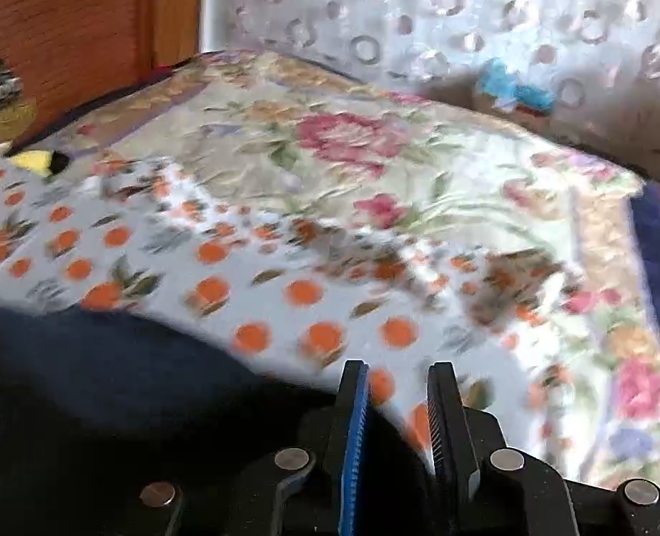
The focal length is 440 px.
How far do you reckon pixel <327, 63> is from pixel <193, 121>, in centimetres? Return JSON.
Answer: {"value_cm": 109.5}
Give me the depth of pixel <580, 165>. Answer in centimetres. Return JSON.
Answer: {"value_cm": 102.0}
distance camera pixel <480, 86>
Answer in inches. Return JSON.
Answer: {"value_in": 60.5}
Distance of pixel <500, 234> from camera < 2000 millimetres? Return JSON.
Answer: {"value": true}
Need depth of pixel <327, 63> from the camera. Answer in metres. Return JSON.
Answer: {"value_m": 1.824}
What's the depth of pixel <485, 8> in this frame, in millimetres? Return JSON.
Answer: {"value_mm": 1448}
